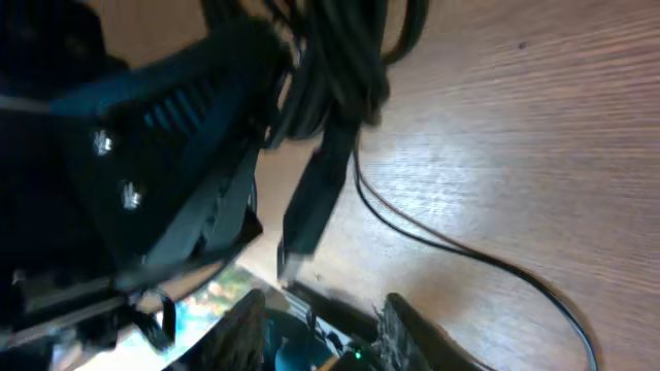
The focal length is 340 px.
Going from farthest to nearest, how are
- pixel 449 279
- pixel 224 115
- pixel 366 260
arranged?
pixel 366 260 → pixel 449 279 → pixel 224 115

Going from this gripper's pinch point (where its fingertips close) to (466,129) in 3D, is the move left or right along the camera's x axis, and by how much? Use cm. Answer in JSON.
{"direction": "right", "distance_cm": 7.1}

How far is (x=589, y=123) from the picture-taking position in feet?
0.425

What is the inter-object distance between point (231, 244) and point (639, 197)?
16.3cm

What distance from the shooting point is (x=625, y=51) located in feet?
0.366

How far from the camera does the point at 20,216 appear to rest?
99 mm

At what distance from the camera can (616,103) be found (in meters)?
0.121

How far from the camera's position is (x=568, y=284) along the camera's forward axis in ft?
0.567

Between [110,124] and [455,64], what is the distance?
0.144 metres

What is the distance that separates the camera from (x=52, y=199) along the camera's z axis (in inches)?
4.19

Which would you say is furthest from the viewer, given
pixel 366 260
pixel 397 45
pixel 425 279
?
pixel 366 260

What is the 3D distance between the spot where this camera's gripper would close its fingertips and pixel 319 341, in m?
0.391

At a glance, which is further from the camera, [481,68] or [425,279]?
[425,279]

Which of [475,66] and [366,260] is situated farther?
[366,260]

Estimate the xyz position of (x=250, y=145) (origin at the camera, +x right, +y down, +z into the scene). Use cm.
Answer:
(-2.5, -1.3, 10.8)

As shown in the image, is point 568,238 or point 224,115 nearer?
point 224,115

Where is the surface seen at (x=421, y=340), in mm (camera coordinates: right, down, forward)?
(18, 30, 65)

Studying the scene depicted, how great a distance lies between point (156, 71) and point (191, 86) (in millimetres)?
12

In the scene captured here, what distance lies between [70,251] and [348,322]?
35.4 cm

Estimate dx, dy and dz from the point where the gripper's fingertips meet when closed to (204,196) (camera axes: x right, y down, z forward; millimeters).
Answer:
(-38, -31, 10)

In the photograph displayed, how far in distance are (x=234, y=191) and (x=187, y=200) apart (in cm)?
1.9

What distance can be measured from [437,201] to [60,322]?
19.0 cm

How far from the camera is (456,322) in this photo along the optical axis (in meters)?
0.263

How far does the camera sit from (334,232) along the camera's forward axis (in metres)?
0.336

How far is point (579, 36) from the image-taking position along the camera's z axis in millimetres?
119

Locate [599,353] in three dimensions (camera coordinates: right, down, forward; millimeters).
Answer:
(148, 92, 181)

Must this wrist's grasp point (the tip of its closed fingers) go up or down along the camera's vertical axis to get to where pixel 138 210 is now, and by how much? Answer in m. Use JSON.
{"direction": "up", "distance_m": 0.027}
